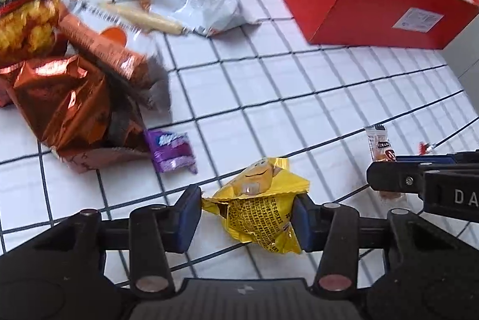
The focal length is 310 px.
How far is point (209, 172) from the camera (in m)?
0.21
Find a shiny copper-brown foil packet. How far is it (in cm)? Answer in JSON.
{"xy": [65, 99], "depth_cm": 15.5}
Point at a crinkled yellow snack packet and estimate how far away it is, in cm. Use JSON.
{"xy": [253, 204], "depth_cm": 14.2}
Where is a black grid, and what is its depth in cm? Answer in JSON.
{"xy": [288, 97], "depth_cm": 26.7}
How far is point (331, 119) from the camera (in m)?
0.27
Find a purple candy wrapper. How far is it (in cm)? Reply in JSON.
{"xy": [169, 148], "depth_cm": 18.8}
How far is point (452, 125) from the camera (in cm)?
33.0
